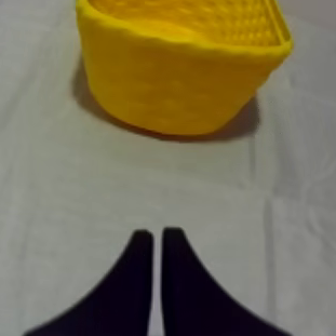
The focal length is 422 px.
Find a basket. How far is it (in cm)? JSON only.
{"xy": [178, 46], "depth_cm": 28.7}
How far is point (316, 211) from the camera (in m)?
0.360
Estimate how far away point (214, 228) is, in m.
0.323
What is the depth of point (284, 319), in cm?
28.3
